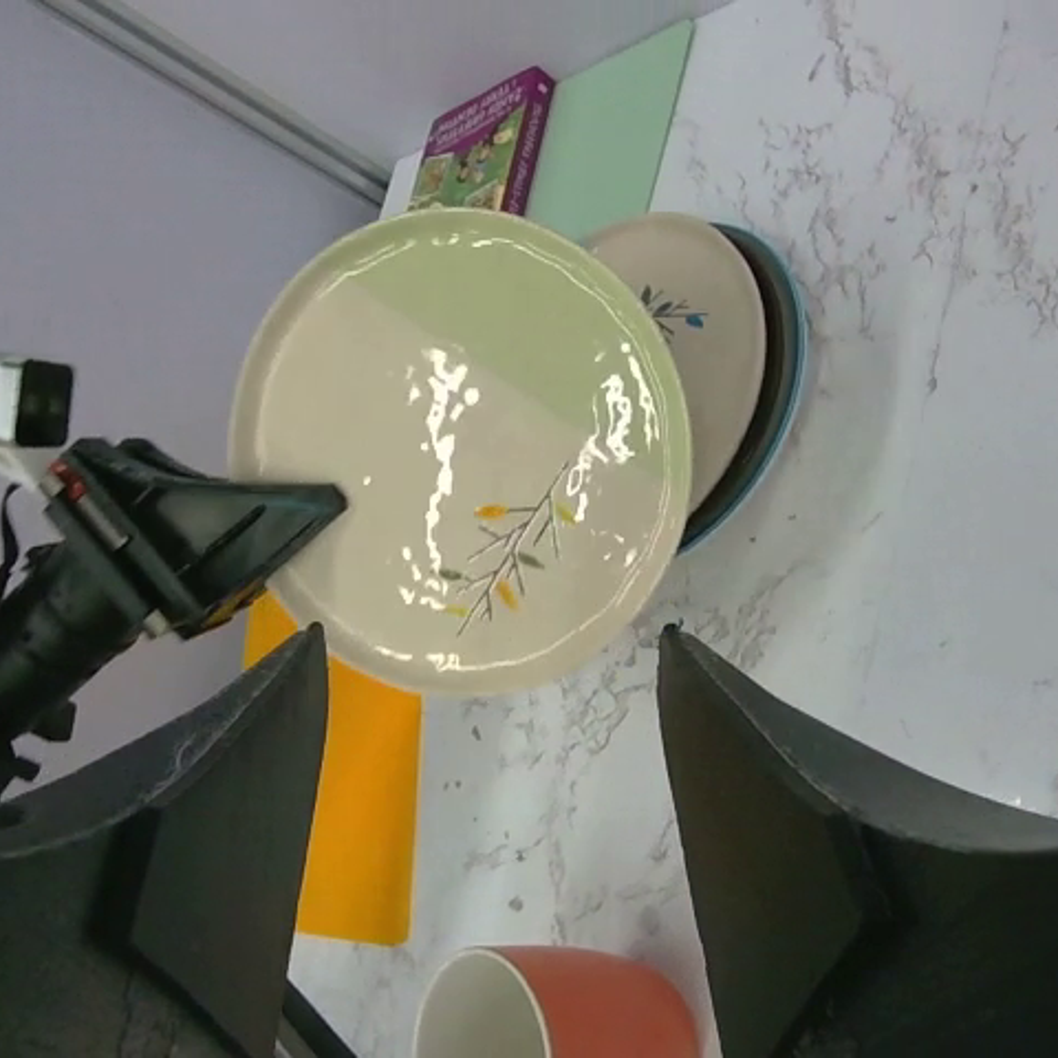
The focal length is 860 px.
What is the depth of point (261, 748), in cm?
10.6
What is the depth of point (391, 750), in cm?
59.4
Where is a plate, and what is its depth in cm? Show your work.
Pixel: (457, 369)
Opposite edges: (383, 223), (544, 679)
Apparent size = √((544 - 383)² + (679 - 223)²) = 484 px
Actual size ≈ 20.5 cm
Depth = focal length × actual size / apparent size = 860 × 20.5 / 484 = 36.4 cm
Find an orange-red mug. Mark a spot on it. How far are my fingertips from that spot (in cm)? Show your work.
Where the fingertips would meet: pixel (493, 651), depth ≈ 14.9 cm
Orange-red mug: pixel (497, 1001), depth ≈ 36.9 cm
Forward = object depth - fingertip depth = 36.9 - 14.9 = 22.0 cm
Right of the fingertips ≈ -0.2 cm
Down from the fingertips ≈ 18.2 cm
Straight-line distance = √(forward² + right² + down²) = √(22.0² + (-0.2)² + 18.2²) = 28.6 cm
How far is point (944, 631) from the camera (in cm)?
34.1
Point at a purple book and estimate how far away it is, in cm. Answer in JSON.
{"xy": [481, 148], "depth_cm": 67.9}
